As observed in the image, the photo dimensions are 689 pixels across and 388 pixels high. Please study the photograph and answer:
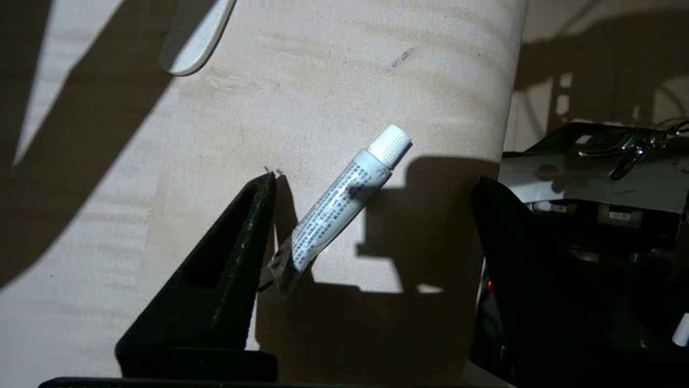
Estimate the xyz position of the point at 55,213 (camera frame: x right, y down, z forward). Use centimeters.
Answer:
(-12.8, 0.6, 15.3)

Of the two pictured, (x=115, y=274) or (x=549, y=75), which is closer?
(x=115, y=274)

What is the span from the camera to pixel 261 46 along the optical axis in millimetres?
137

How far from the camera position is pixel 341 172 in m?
0.127

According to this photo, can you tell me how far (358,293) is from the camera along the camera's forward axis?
0.122 m

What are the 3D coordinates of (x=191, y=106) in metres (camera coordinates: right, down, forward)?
(-0.063, -0.038, 0.142)

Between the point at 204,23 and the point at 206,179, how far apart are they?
6.4cm

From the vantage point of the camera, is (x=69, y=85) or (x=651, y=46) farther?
(x=651, y=46)

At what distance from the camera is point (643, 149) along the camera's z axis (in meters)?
0.288

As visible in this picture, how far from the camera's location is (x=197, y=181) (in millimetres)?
139

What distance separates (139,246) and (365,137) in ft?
0.334

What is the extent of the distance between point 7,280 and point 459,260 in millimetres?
195

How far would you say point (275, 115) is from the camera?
0.438ft

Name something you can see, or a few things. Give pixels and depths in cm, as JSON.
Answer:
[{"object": "small white toothpaste tube", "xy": [344, 205], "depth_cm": 11.6}, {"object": "light wooden table", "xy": [377, 70], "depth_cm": 12.7}]

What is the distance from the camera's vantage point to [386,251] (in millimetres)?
122

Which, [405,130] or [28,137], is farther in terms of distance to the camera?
[28,137]

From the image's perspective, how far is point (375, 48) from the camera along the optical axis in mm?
128

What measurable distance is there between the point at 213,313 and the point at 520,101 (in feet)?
3.137
